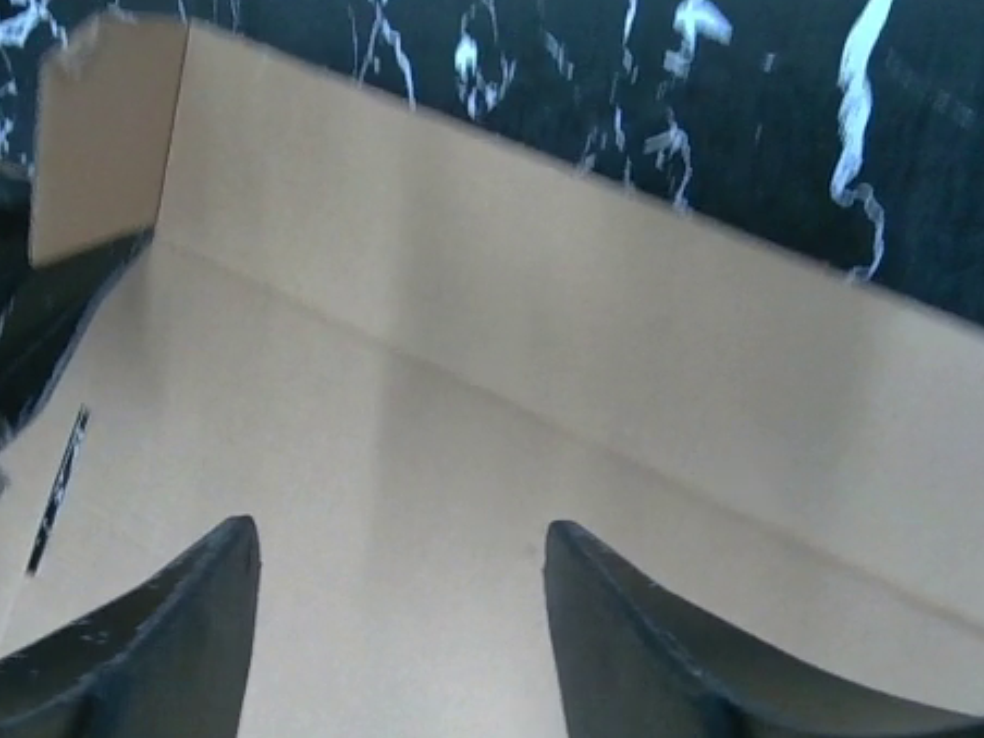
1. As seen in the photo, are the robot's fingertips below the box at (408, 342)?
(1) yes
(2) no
(1)
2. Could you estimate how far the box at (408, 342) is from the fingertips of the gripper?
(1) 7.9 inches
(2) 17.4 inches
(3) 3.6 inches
(3)
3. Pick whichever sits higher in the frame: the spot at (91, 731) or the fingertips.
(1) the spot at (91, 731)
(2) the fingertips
(2)
